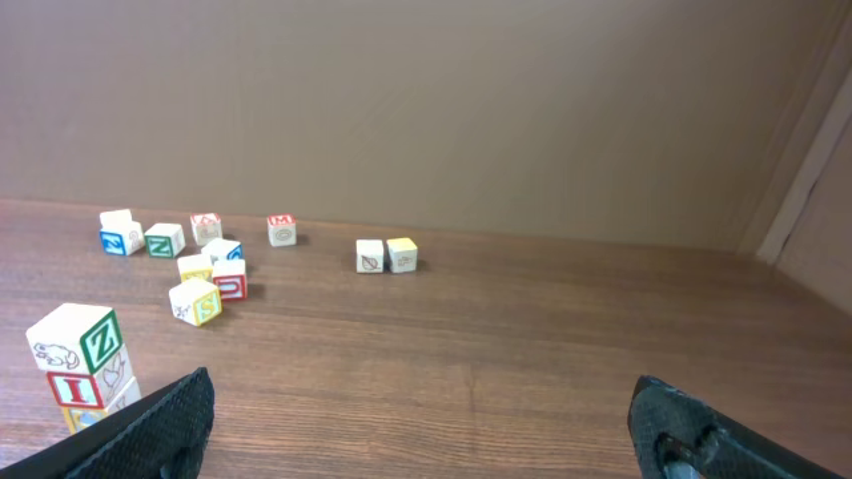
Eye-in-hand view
Question: Am I, at my fingertips, closer than 10 inches to the cream cube at (368, 246)?
Answer: No.

Question: Check whether the cat cube at (196, 300) sits less than 30 inches away from the jaw tips.
Answer: Yes.

